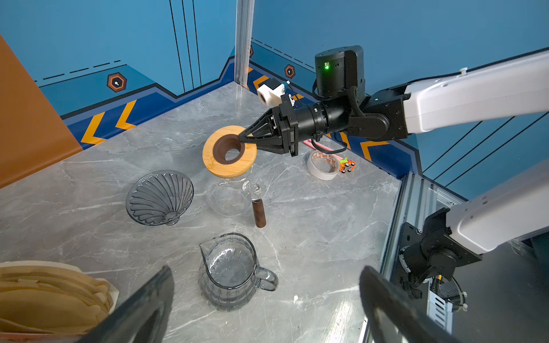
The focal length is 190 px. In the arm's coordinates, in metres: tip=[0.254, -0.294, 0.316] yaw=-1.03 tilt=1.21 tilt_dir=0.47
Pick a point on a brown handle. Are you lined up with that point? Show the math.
Brown handle: at (258, 204)
Spot straight below the gripper: (234, 333)
Offset right in the image ≈ 0.023 m
Offset up in the image ≈ 0.176 m
Image right, in the arm's axes = (cos(yaw), sin(yaw)) = (cos(-1.03), sin(-1.03)) = (0.515, -0.857)
Image up, in the arm's axes = (-sin(yaw), cos(yaw)) = (0.857, 0.515)
Move = offset right × image right + offset up × image up = 0.023 × (0.515, -0.857) + 0.176 × (0.857, 0.515) = (0.163, 0.071) m
Goal = tip + move = (0.254, -0.294) + (0.163, 0.071) = (0.417, -0.223) m
Distance to move = √(0.163² + 0.071²) = 0.178 m
Lined up (within 0.02 m)? 0.178 ≥ 0.02, so no
